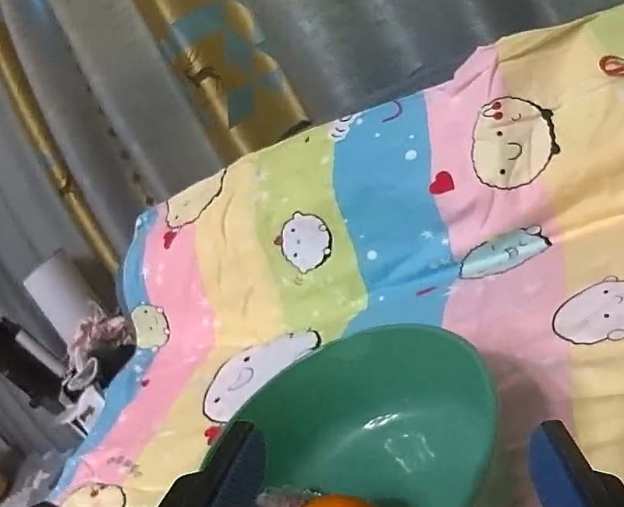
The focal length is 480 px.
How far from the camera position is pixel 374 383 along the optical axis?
343mm

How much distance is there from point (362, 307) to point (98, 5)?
40.53 inches

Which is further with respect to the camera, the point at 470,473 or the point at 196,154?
the point at 196,154

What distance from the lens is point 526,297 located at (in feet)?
1.272

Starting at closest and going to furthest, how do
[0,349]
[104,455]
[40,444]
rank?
[104,455], [0,349], [40,444]

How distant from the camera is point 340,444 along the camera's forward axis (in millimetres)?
352

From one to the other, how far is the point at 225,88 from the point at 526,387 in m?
0.898

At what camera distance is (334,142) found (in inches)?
23.21

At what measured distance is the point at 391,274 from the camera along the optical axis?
1.851 ft

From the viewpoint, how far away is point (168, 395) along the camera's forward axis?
63.5 cm

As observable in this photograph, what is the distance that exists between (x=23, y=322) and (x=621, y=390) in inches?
72.31

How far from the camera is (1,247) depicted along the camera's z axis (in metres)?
1.421

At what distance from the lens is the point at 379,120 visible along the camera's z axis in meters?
0.559

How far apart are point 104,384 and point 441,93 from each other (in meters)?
0.768

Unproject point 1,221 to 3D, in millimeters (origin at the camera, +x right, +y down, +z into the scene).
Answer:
(-1049, -133, 1371)

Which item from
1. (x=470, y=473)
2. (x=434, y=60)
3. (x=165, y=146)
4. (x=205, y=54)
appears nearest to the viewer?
(x=470, y=473)

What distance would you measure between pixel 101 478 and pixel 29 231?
1.111 metres

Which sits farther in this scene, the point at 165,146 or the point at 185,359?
the point at 165,146

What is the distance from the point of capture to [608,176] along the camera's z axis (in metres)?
0.408

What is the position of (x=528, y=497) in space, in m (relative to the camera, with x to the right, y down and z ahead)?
(0.119, 0.138, 0.227)

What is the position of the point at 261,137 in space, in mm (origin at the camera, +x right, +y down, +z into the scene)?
(-115, -254, 1038)

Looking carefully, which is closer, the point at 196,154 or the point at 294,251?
the point at 294,251

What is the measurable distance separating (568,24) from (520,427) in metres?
0.413
